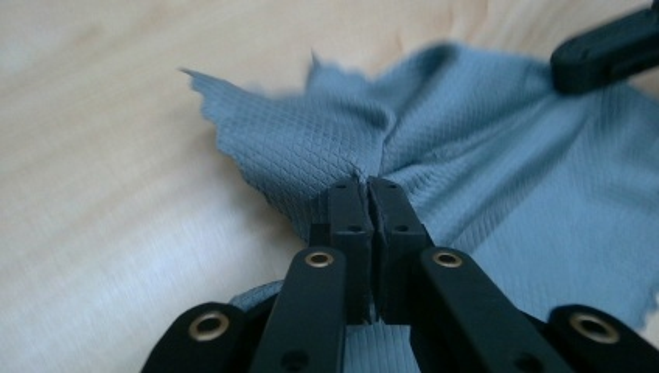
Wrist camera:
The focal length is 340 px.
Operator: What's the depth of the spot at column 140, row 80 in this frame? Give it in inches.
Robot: ~6.5 in
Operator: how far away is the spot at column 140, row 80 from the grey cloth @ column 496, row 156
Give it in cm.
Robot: ~17.7 cm
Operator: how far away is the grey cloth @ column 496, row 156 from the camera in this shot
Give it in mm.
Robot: ~162 mm
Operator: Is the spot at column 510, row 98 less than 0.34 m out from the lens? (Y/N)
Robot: Y
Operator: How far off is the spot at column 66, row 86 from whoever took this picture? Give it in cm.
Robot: ~15.8 cm
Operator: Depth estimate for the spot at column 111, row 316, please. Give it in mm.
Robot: ~114 mm
